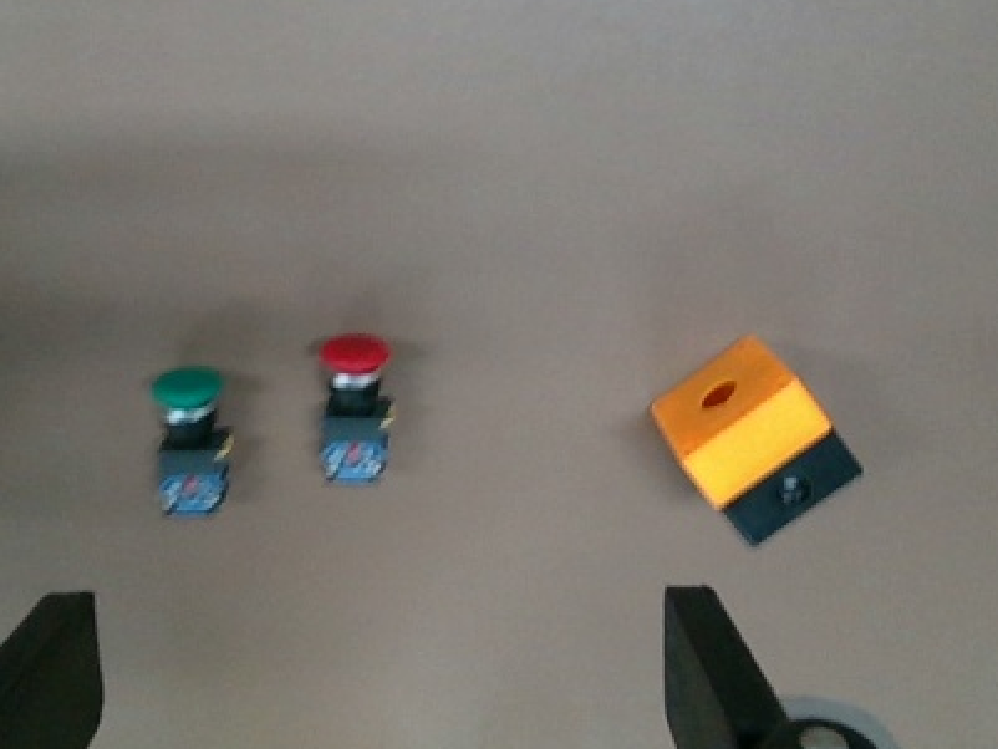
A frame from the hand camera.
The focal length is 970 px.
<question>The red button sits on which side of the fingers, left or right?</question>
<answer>Left.</answer>
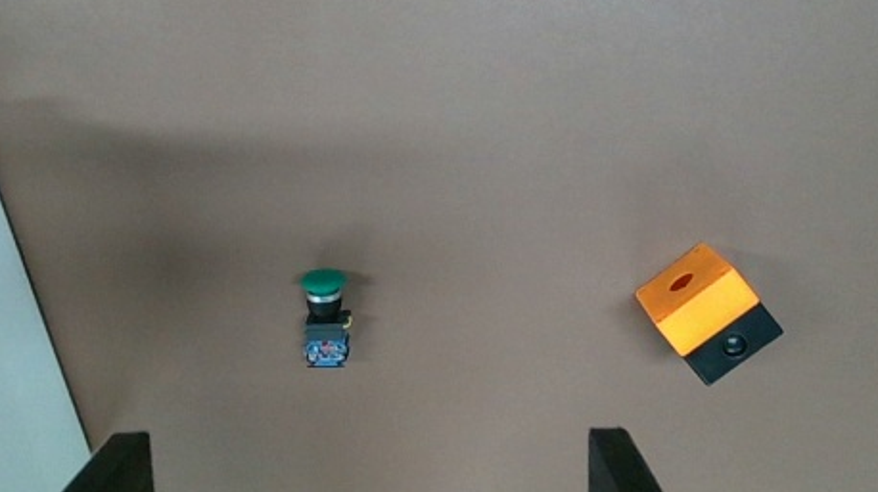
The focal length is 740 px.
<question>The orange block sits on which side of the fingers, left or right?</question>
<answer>Right.</answer>
